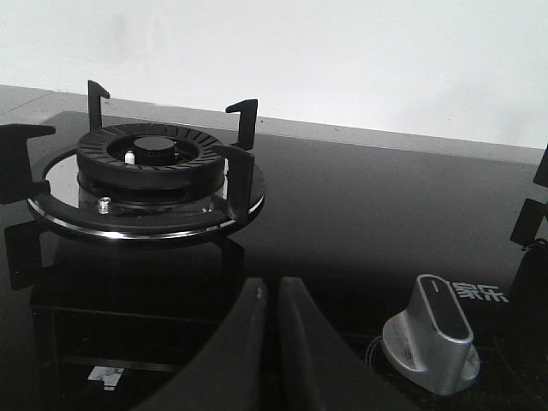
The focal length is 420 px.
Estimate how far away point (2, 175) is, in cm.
27.0
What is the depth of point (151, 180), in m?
0.283
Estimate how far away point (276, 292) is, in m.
0.234
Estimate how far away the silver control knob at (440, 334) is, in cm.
18.6
